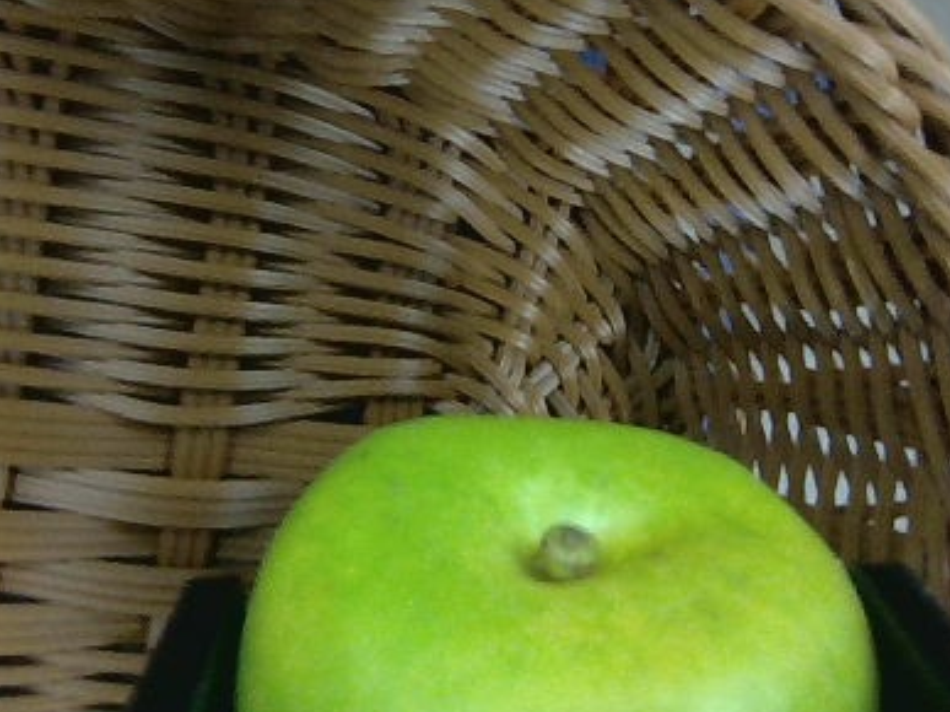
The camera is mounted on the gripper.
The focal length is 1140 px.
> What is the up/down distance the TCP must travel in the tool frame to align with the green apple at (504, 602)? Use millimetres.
Up 18 mm
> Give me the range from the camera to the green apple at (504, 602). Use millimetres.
124 mm
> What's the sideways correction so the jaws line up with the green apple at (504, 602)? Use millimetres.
Left 6 mm
